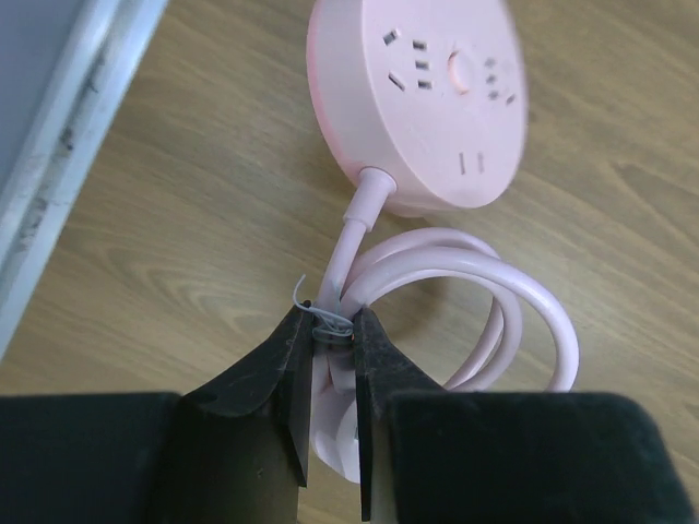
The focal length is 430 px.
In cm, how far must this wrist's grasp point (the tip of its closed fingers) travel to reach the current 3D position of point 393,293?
8.4

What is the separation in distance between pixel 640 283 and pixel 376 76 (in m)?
0.201

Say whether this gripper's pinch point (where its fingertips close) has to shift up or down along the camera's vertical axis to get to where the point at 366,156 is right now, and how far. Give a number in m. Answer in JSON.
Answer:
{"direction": "up", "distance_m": 0.052}

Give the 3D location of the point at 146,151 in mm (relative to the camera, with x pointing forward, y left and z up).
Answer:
(206, 100, 57)

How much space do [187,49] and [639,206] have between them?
0.794 ft

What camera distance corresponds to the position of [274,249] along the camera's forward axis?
0.721 feet

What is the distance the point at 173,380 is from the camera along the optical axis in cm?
23.2

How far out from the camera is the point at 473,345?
23.9 centimetres

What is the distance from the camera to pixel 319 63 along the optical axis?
126 mm

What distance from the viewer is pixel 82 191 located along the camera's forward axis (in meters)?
0.209

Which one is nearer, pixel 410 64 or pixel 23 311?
pixel 410 64

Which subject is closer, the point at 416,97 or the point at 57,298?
the point at 416,97

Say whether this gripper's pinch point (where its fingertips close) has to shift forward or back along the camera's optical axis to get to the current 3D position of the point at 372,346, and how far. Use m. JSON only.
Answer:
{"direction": "back", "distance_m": 0.047}

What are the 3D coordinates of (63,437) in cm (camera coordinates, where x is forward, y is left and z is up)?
(3.2, 2.2, -1.3)

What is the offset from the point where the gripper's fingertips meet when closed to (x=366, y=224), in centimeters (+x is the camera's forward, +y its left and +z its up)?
(-1.3, -1.0, 3.0)

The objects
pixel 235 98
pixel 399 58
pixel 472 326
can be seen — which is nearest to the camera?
pixel 399 58

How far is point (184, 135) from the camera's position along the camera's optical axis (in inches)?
8.06

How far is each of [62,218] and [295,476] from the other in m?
0.195

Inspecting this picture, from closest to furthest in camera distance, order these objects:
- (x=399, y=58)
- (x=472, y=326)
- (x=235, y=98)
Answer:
(x=399, y=58), (x=235, y=98), (x=472, y=326)

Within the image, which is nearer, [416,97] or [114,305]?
[416,97]

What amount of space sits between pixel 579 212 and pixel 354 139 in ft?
0.495

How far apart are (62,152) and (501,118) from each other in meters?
0.203

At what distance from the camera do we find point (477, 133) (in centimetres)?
14.7

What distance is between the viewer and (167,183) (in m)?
0.209

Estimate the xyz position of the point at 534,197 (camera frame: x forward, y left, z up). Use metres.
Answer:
(0.222, -0.095, 0.037)

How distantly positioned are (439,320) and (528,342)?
5.3cm

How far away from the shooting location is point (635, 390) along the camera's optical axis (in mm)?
252
